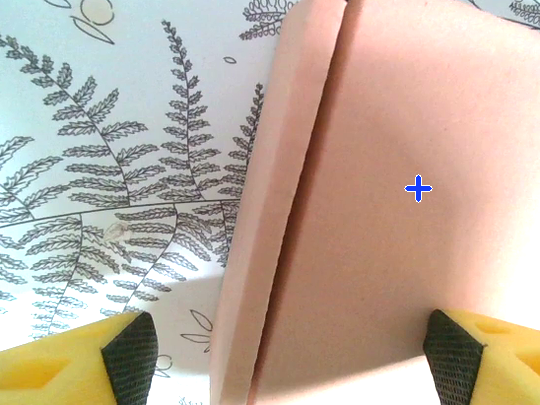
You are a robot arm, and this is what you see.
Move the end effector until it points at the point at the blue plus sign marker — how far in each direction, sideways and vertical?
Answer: right 0.028 meters and up 0.035 meters
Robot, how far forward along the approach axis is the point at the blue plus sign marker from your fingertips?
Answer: 0.007 meters
